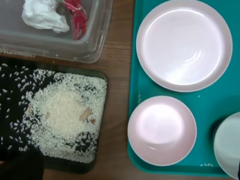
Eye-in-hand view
<question>Advance the TCP 60 cm along its approach direction: would it remain short of the pink bowl @ column 162, row 129? Return a boolean.</question>
<answer>False</answer>
<question>What lateral correction lines the TCP up with the pink bowl @ column 162, row 129? I need it in cm.</question>
<answer>3.8 cm to the right</answer>
